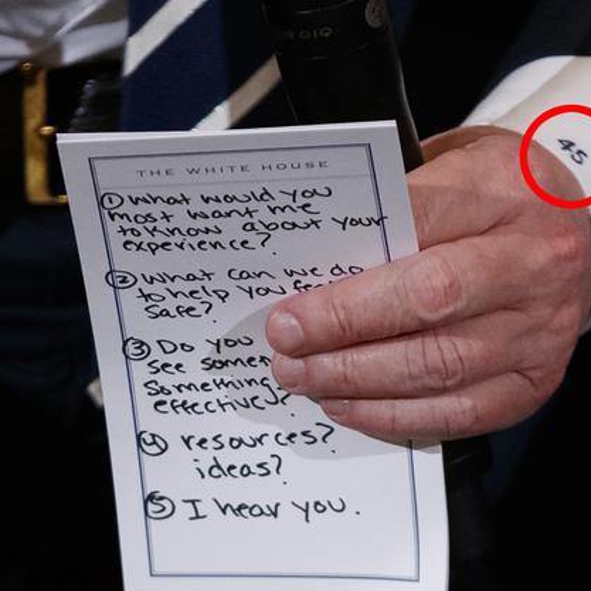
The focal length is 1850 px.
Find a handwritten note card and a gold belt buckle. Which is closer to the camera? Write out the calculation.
Handwritten note card: pixel (217, 383), depth ≈ 55.8 cm
Gold belt buckle: pixel (37, 138), depth ≈ 71.6 cm
Compare the depths: 55.8 < 71.6
Closer: handwritten note card
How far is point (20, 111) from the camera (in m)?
0.715
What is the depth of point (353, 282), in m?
0.529
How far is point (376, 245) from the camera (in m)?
0.530
